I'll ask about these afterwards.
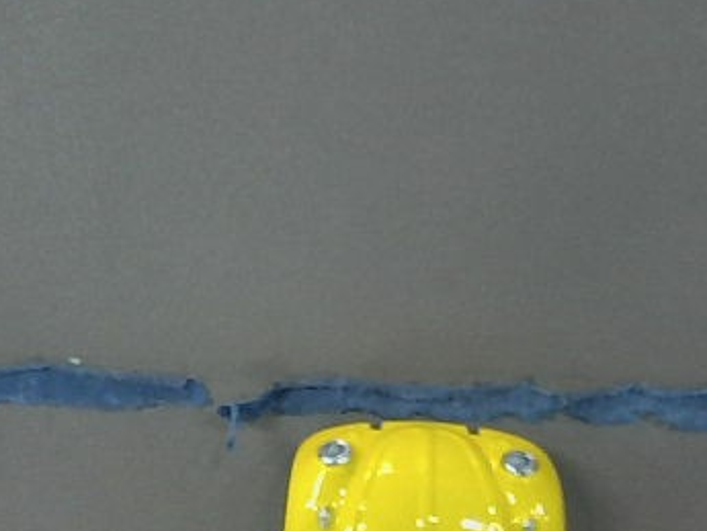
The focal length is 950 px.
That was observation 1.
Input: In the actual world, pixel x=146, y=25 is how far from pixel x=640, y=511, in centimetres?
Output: The actual distance between pixel x=146, y=25 and pixel x=640, y=511 is close to 13.2cm.
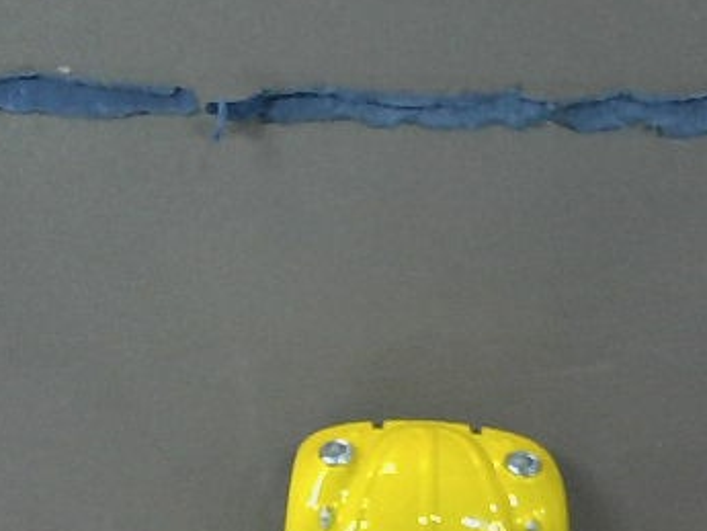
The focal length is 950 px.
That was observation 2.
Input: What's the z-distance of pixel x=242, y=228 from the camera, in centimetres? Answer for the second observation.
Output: Looking through the camera, pixel x=242, y=228 is about 18.2cm away.
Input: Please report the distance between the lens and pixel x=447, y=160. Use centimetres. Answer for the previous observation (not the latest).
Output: The estimated depth of pixel x=447, y=160 from the camera is 18.2cm.
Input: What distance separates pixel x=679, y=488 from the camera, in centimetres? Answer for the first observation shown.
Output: The estimated depth of pixel x=679, y=488 from the camera is 17.6cm.
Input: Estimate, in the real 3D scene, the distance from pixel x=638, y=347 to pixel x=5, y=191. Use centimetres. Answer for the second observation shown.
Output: The distance separating pixel x=638, y=347 and pixel x=5, y=191 is roughly 12.4cm.
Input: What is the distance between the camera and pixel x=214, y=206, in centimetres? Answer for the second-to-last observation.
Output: Pixel x=214, y=206 sits 18.4cm from the camera.
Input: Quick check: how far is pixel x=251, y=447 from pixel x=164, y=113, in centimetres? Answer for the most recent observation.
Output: The distance separating pixel x=251, y=447 and pixel x=164, y=113 is roughly 6.6cm.
